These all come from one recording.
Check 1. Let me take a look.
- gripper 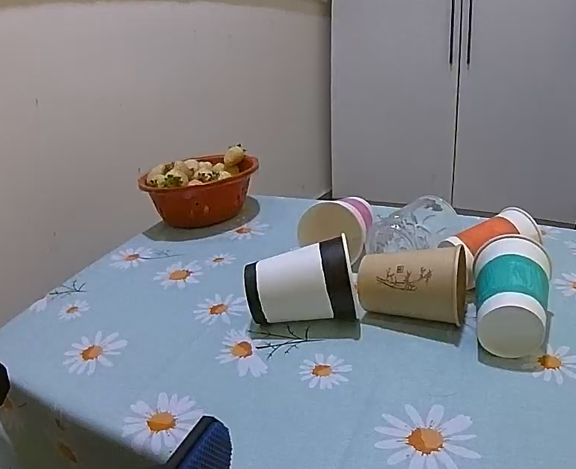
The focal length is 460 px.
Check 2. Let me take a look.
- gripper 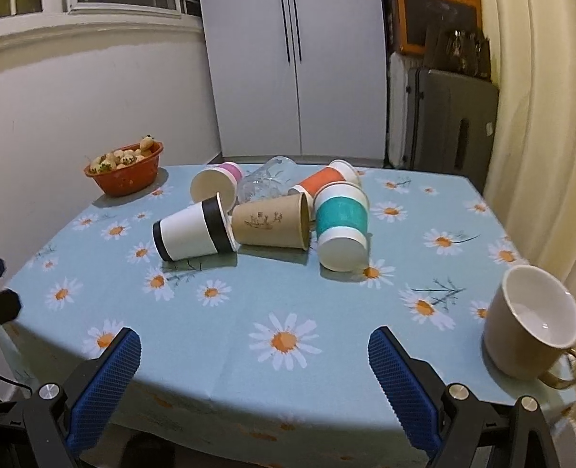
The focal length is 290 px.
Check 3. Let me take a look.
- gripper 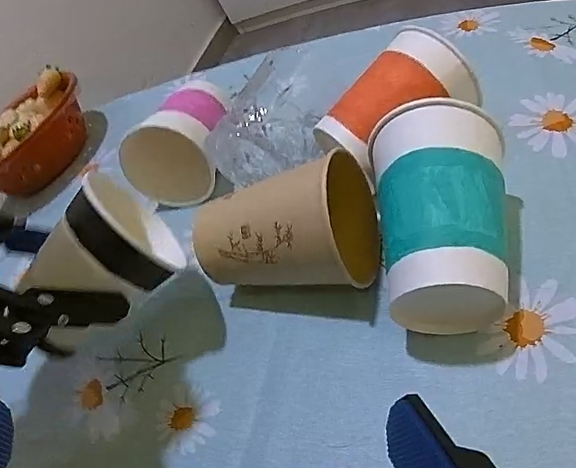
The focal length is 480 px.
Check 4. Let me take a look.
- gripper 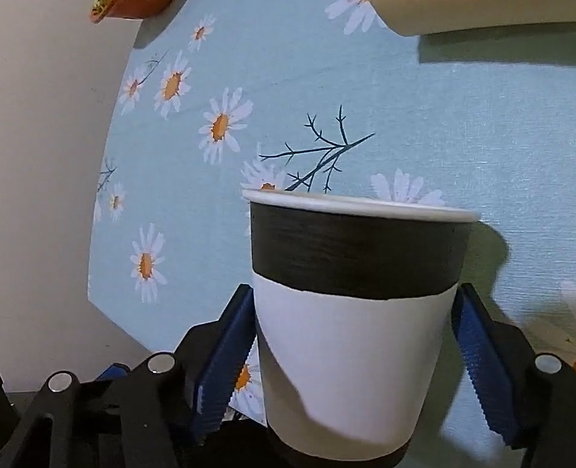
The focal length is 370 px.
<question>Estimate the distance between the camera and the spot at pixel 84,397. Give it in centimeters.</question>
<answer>About 7.5 centimeters from the camera.</answer>
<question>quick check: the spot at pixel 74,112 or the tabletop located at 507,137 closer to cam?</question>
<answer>The tabletop located at 507,137 is nearer the lens.</answer>
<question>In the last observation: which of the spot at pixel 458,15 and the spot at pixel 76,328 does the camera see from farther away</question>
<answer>The spot at pixel 76,328 is more distant.</answer>
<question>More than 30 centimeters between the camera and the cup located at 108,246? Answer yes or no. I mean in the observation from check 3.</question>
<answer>no</answer>
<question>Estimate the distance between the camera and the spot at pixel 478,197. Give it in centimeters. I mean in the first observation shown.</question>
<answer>166.6 centimeters.</answer>
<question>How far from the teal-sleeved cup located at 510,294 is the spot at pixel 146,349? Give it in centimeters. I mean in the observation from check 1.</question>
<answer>Just about 31.1 centimeters.</answer>
